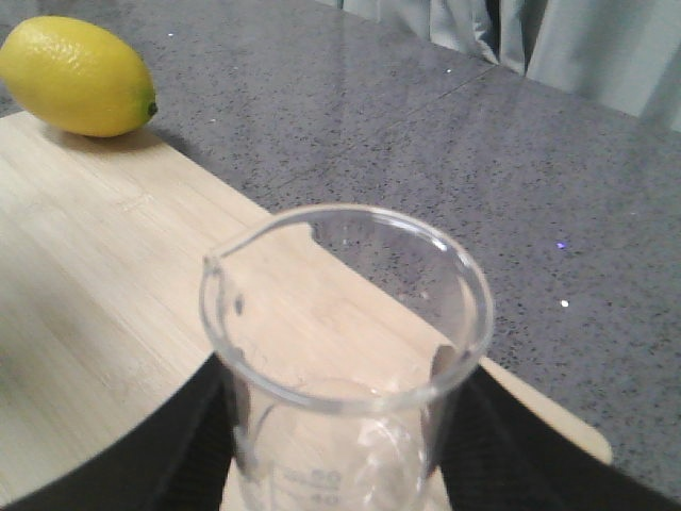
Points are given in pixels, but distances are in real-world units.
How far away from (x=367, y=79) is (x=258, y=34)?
137mm

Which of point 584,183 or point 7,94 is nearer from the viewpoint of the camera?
point 584,183

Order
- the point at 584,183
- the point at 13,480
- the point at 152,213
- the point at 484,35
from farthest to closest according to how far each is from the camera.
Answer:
the point at 484,35 → the point at 584,183 → the point at 152,213 → the point at 13,480

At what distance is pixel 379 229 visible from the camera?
0.104m

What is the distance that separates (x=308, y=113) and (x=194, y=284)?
21.2 cm

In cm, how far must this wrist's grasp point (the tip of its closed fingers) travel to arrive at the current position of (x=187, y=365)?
11.0

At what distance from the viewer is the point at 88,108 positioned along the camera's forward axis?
288 mm

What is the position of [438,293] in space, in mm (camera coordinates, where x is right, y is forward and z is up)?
(21, 115, -11)

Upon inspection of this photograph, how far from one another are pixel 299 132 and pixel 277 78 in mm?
92

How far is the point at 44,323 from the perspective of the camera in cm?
21.6

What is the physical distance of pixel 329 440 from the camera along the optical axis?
8.8cm

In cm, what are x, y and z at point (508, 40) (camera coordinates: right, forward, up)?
(15.2, 48.7, 18.9)

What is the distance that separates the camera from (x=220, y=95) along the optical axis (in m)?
0.418

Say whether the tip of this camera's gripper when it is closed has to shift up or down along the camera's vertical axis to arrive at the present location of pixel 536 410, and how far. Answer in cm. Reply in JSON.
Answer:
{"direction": "down", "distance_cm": 3.2}

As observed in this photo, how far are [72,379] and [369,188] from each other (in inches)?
7.98

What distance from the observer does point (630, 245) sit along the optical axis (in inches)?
12.35

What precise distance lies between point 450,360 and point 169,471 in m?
0.060

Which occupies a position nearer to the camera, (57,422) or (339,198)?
(57,422)

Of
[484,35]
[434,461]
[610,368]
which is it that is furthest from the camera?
[484,35]

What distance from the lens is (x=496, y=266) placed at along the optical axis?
0.290 m

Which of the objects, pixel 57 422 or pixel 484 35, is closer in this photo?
pixel 57 422

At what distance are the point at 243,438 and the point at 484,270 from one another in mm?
219

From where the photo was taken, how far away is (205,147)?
35.9cm

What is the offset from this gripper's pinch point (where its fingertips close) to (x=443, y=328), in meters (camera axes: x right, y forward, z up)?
(0.022, 0.002, 0.013)

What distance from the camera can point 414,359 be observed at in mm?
112

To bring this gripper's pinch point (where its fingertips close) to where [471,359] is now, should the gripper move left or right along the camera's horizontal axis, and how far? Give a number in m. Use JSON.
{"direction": "right", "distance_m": 0.026}

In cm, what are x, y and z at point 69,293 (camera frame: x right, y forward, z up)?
(-12.0, 23.0, -2.1)
